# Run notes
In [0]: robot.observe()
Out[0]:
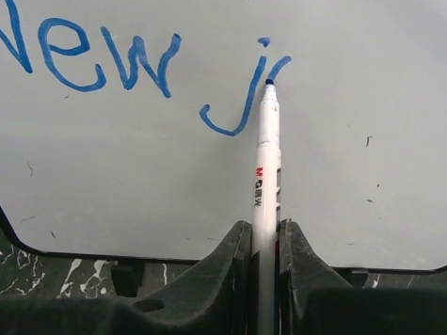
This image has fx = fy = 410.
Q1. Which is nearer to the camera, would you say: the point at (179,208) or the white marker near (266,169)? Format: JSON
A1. {"value": "white marker near (266,169)"}

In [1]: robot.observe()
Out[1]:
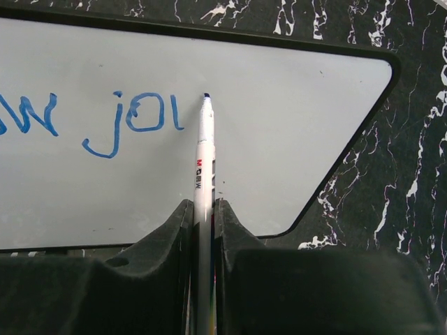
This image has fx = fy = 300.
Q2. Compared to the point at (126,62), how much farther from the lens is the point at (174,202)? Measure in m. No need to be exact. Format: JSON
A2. {"value_m": 0.10}

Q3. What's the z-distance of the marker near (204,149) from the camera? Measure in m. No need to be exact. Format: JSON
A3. {"value_m": 0.15}

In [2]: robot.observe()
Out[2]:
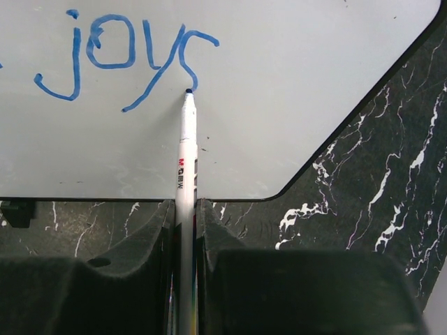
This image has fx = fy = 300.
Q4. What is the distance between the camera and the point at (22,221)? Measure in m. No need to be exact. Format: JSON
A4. {"value_m": 0.24}

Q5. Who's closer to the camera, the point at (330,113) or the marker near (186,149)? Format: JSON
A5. {"value": "marker near (186,149)"}

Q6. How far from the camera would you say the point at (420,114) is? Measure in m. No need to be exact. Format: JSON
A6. {"value_m": 0.40}

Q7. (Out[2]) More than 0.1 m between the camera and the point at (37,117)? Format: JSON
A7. {"value": true}

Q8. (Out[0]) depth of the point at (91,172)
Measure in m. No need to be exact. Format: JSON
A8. {"value_m": 0.22}

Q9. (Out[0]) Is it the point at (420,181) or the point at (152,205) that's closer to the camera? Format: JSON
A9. {"value": "point at (420,181)"}

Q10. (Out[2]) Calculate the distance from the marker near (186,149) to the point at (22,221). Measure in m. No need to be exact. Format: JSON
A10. {"value_m": 0.18}

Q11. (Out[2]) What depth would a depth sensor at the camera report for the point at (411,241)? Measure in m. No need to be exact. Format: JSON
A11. {"value_m": 0.40}

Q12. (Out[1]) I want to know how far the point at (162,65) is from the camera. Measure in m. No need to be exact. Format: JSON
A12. {"value_m": 0.15}

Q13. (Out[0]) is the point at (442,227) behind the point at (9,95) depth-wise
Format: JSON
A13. {"value": true}

